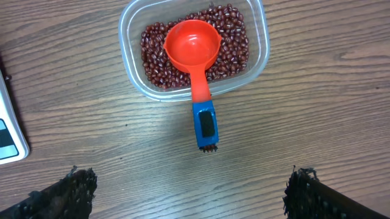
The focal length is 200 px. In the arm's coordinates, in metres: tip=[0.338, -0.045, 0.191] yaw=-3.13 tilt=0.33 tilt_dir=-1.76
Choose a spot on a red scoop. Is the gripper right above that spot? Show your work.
Red scoop: at (192, 45)
Going straight down, the gripper lands at: (184, 118)
Gap right in the image ≈ 0.008 m
Gap up in the image ≈ 0.098 m
Image right, in the arm's axes = (cos(yaw), sin(yaw)) = (cos(-3.13), sin(-3.13)) = (-1.000, -0.012)
Image up, in the arm's axes = (-sin(yaw), cos(yaw)) = (0.012, -1.000)
Move = gap right · image right + gap up · image up = 0.008 · (-1.000, -0.012) + 0.098 · (0.012, -1.000) = (-0.007, -0.098) m
Goal = tip + move = (0.338, -0.045) + (-0.007, -0.098) = (0.331, -0.143) m
Length of the move = √((-0.007)² + (-0.098)²) = 0.098 m
Lined up (within 0.02 m)? 0.098 ≥ 0.02, so no
